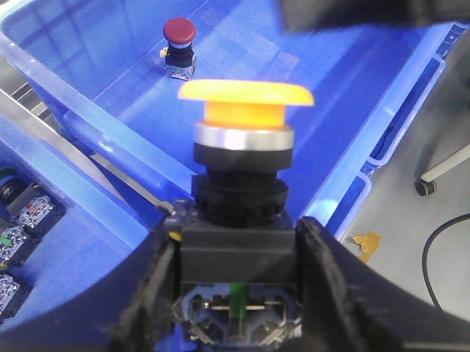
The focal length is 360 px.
1. Rotate this image 180 degrees: would the red button @ <178, 29> then appear lower than the yellow round domed push-button cap @ <240, 104>?
yes
2. Suppose a cable pulls the yellow round domed push-button cap @ <240, 104> and the red button @ <178, 29> toward the lens at the same speed. Does the yellow round domed push-button cap @ <240, 104> arrive first?
yes
3. Were both items moved onto the same ray from the camera without changing their distances, which would be the occluded one, the red button @ <178, 29> or the yellow round domed push-button cap @ <240, 104>?
the red button
